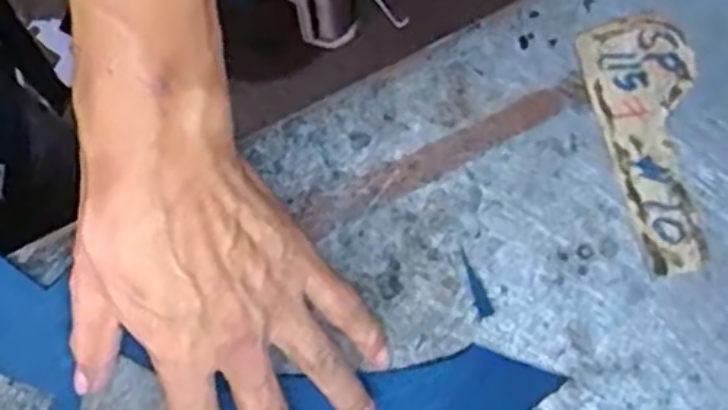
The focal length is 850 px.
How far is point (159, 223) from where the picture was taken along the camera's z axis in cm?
30.5

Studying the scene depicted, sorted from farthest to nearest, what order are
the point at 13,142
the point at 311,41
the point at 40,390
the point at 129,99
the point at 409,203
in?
the point at 311,41 > the point at 13,142 > the point at 409,203 > the point at 40,390 > the point at 129,99

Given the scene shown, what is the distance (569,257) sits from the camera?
0.418 meters

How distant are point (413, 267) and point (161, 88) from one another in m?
0.166

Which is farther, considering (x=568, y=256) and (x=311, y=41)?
(x=311, y=41)

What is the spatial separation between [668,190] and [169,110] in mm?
256

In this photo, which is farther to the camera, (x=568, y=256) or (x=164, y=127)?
(x=568, y=256)

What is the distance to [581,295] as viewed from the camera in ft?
1.359

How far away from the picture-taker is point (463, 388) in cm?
40.0

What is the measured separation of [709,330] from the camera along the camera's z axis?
415mm

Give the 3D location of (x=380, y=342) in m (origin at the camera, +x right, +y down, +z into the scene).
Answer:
(0.007, 0.058, 0.365)

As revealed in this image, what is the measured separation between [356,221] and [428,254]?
0.038 metres

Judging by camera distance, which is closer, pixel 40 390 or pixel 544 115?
pixel 40 390

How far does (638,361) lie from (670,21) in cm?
17.5

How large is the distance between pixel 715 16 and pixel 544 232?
0.486 ft

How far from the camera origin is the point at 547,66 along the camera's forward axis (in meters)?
0.437

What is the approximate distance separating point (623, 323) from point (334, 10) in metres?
1.030

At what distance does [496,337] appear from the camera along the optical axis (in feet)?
1.334

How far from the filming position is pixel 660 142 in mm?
432

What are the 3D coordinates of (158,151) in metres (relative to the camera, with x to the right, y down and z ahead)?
(-0.074, -0.019, 0.299)

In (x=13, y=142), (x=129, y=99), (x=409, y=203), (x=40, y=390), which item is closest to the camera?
(x=129, y=99)

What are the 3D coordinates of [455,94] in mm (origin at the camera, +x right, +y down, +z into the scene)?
(46, -56, 429)

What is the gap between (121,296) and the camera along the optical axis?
12.47 inches
